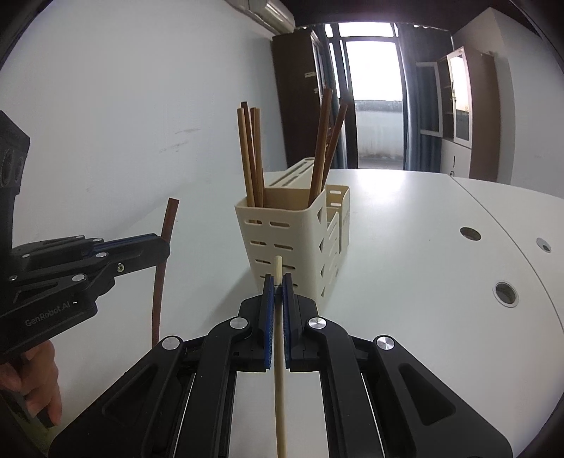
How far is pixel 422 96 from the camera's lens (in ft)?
6.577

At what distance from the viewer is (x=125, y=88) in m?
0.552

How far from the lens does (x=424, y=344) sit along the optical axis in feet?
0.634

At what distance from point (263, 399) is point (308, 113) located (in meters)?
2.281

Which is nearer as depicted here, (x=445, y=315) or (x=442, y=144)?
(x=445, y=315)

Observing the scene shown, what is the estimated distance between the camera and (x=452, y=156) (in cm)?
182.5

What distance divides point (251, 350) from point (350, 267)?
1.000 feet

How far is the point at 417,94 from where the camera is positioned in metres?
2.037

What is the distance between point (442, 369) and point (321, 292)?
0.605 feet

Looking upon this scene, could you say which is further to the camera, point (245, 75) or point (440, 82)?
point (440, 82)

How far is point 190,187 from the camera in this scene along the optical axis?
0.954m

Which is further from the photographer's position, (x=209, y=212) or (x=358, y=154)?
(x=358, y=154)

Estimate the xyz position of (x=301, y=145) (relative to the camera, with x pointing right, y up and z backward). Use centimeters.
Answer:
(19.5, 90.5, -220.2)

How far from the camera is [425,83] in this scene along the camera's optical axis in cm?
186.3

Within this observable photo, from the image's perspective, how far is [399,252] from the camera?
0.350m

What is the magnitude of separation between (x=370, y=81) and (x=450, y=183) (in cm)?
273.6

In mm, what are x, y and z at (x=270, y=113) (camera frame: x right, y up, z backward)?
(-119, 1108, -1844)

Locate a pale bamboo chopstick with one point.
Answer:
[279, 352]
